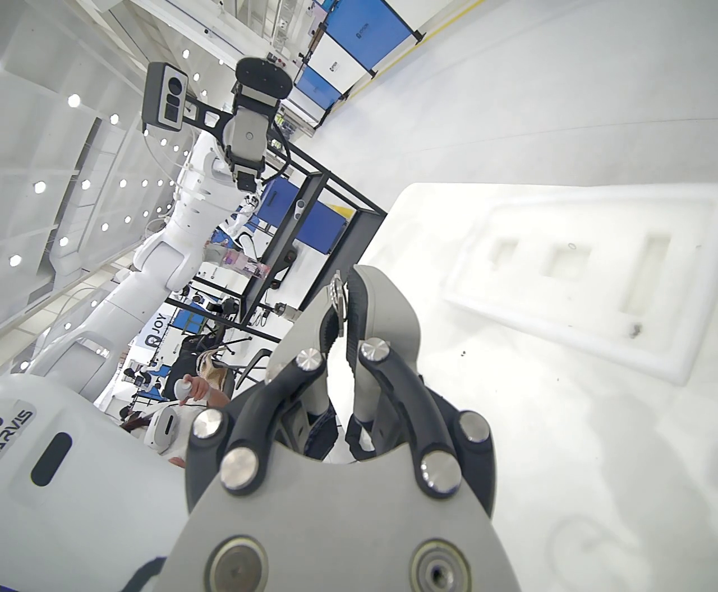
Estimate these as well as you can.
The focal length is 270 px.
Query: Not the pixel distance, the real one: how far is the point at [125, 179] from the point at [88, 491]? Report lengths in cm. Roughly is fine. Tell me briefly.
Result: Approximately 683 centimetres.
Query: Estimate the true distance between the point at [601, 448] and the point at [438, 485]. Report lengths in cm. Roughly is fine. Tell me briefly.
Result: Around 35 centimetres.
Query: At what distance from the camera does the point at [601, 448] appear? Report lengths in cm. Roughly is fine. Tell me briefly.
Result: 25 centimetres from the camera.
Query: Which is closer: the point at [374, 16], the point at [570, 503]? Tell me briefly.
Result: The point at [570, 503], it seems.
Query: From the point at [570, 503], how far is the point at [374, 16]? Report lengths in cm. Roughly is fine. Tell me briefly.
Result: 521 centimetres
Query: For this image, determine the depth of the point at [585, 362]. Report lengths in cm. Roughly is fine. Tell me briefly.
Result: Close to 30 centimetres.
